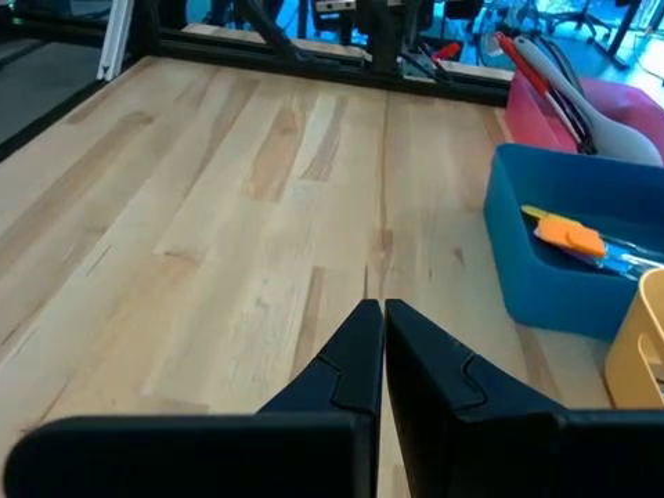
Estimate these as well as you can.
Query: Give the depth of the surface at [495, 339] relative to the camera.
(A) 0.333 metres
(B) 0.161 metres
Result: (A)
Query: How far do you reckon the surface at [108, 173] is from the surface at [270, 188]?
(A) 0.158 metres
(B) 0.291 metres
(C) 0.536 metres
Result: (A)
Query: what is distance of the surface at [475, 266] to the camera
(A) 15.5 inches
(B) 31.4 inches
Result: (A)
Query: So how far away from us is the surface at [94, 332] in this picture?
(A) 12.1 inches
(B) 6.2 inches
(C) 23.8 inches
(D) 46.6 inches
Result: (A)
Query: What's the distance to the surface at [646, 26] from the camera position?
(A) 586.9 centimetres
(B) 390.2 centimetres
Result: (B)
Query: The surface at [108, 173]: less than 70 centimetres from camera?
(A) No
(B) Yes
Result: (B)
